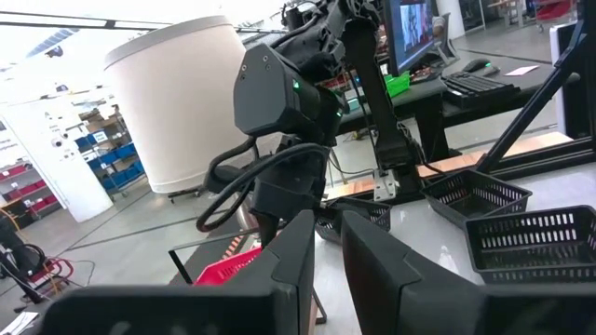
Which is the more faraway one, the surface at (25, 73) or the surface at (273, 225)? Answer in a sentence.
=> The surface at (25, 73) is deeper.
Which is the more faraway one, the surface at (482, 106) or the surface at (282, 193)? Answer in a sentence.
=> The surface at (482, 106) is deeper.
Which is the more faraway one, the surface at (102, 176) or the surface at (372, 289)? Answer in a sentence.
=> The surface at (102, 176) is deeper.
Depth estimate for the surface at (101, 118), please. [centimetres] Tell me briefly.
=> Somewhere near 475.5 cm.
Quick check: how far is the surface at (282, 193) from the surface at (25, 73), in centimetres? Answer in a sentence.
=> My estimate is 539.0 cm.
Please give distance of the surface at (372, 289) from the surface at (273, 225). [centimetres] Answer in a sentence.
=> I get 24.8 cm.
